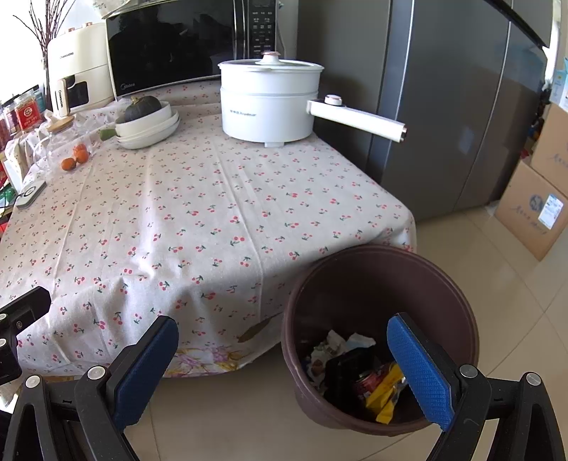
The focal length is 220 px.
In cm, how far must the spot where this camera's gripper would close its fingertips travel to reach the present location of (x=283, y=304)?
22.6

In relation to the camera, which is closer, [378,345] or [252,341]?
[252,341]

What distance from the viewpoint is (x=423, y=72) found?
16.20 inches

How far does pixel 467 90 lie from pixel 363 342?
757mm

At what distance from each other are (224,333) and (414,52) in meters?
0.661

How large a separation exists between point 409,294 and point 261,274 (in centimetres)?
25.2

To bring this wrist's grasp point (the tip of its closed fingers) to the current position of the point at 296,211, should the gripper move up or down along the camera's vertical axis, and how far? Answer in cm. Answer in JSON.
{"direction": "up", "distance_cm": 7.4}

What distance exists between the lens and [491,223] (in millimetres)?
793

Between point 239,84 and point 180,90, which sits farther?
point 180,90

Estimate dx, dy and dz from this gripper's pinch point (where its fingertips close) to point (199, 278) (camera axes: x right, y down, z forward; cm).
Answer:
(-9.3, 0.9, 13.2)

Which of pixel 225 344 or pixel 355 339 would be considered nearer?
pixel 225 344

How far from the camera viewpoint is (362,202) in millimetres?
385

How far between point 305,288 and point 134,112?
0.594 meters

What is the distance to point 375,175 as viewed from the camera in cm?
58.0

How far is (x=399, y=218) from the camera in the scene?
1.168ft

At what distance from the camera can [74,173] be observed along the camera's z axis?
1.586ft

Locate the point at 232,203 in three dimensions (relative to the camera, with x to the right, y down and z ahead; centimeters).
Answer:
(-7.6, -5.3, 37.0)

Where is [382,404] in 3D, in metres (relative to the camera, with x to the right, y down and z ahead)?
(0.150, 0.249, 0.285)

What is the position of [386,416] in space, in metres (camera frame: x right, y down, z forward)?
(0.144, 0.248, 0.255)

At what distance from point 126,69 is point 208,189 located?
48.5cm

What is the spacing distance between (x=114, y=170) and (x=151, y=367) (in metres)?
0.580

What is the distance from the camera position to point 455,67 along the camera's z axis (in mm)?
418

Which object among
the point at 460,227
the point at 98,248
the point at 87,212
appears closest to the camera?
the point at 98,248

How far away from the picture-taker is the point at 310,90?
473 mm

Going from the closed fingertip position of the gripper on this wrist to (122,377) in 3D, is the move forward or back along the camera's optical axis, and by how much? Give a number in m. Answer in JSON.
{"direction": "back", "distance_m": 0.071}

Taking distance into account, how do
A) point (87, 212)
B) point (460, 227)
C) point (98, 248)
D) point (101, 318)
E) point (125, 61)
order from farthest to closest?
point (460, 227) → point (125, 61) → point (87, 212) → point (98, 248) → point (101, 318)

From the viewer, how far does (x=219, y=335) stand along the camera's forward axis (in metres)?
0.317
